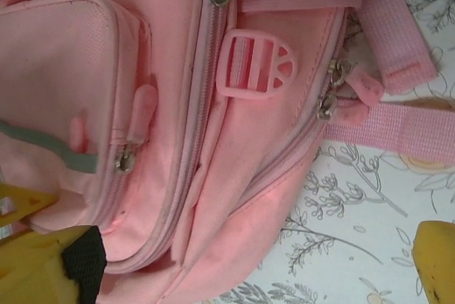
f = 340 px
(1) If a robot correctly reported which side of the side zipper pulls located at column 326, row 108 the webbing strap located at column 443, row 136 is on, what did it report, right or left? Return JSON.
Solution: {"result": "right"}
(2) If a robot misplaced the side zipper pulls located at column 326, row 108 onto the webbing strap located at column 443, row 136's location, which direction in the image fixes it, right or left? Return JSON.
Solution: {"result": "left"}
